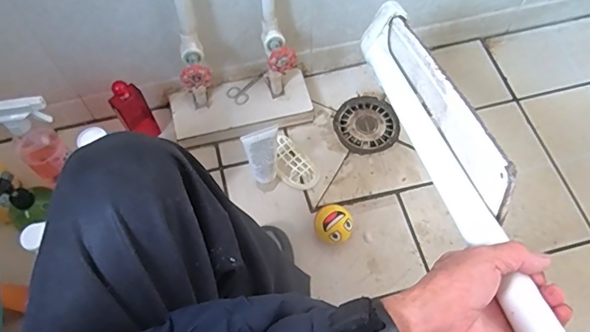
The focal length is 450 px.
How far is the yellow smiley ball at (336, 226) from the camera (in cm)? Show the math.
Edge pixels: (314, 223), (353, 223)
Physical size: about 6.8 cm
Apparent size = 353 - 314 = 39 px
Distance = focal length * physical size / apparent size = 450 * 6.8 / 39 = 78.5 cm
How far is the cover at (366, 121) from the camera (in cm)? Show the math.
Edge pixels: (332, 125), (400, 125)
Physical size: about 13.5 cm
Apparent size = 400 - 332 = 68 px
Distance = focal length * physical size / apparent size = 450 * 13.5 / 68 = 89.3 cm
